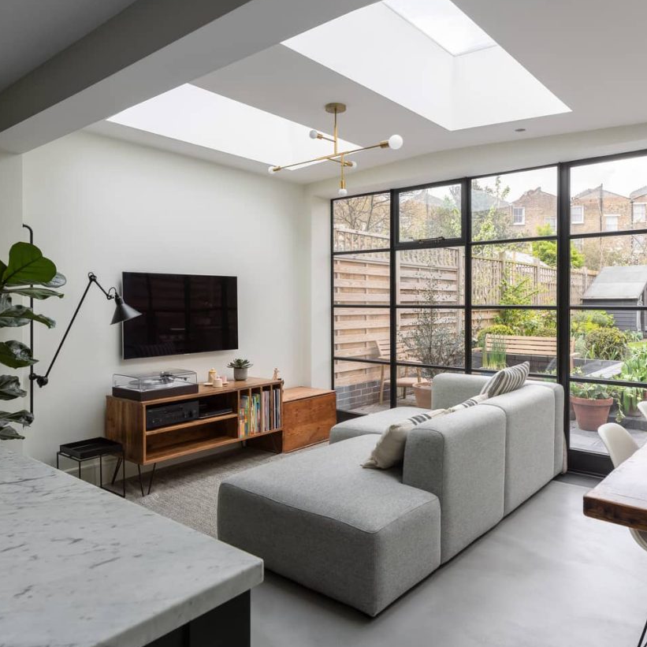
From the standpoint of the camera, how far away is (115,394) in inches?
158

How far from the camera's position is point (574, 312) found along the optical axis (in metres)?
4.42

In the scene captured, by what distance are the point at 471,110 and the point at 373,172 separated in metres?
1.30

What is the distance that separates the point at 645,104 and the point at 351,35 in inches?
72.5

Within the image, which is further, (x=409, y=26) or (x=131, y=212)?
(x=131, y=212)

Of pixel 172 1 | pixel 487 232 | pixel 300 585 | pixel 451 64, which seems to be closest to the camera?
pixel 172 1

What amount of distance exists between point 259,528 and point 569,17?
2.69 metres

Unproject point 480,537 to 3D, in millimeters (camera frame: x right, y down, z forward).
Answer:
(864, 1182, 3162)

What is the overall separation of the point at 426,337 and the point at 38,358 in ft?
10.7

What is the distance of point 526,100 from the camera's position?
3703 mm

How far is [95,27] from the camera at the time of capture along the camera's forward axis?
7.80ft

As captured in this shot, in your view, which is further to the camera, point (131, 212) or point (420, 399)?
point (420, 399)

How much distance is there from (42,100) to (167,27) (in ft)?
3.39

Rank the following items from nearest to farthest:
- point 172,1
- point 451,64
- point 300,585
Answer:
point 172,1 → point 300,585 → point 451,64

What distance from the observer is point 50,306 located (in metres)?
3.74

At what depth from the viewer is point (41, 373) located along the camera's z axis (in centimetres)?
371

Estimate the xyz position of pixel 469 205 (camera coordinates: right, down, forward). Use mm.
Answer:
(1261, -1028, 4919)

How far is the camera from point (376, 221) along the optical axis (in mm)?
5565

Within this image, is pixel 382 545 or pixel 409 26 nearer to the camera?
pixel 382 545

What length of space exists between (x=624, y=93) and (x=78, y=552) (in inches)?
143

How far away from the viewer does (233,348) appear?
194 inches

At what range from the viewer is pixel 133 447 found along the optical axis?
385cm

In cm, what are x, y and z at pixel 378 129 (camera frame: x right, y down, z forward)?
(39, -139, 401)
